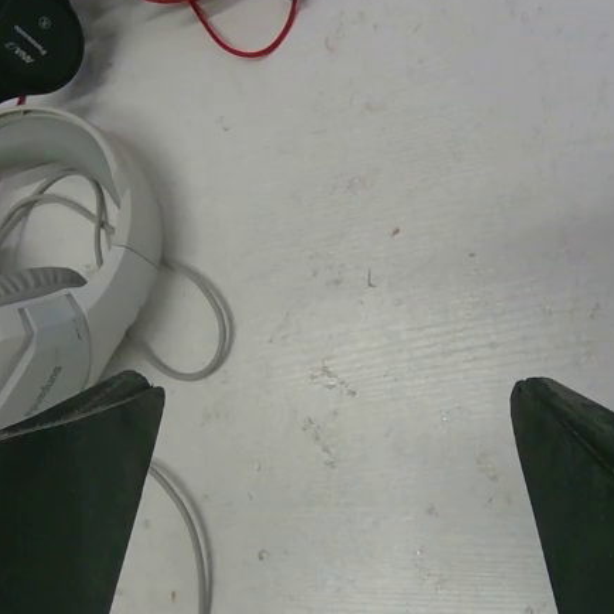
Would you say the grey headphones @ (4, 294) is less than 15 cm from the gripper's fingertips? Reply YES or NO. NO
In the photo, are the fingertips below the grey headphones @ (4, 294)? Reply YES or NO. YES
